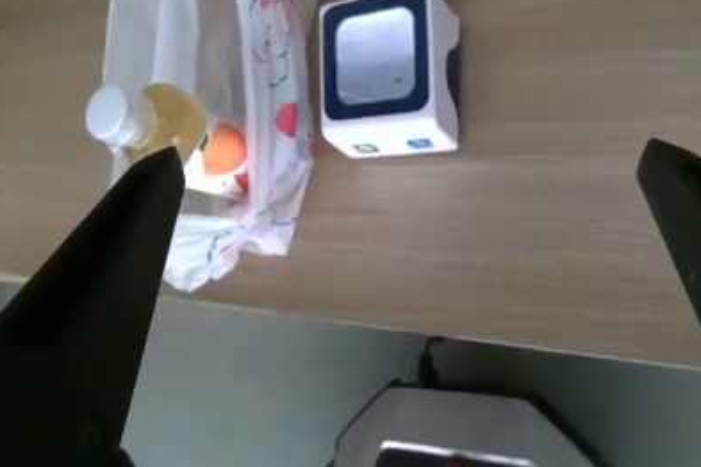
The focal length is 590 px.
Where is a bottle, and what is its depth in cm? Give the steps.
Pixel: (150, 122)
Opposite edges: (91, 96), (246, 166)
Apparent span = sqrt((246 - 91)^2 + (166 - 96)^2) = 170 px
Real span: about 12.0 cm
Distance = focal length * real span / apparent span = 590 * 12.0 / 170 = 41.6 cm
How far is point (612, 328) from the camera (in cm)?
37.5
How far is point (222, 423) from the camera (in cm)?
132.8
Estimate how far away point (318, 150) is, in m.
0.50
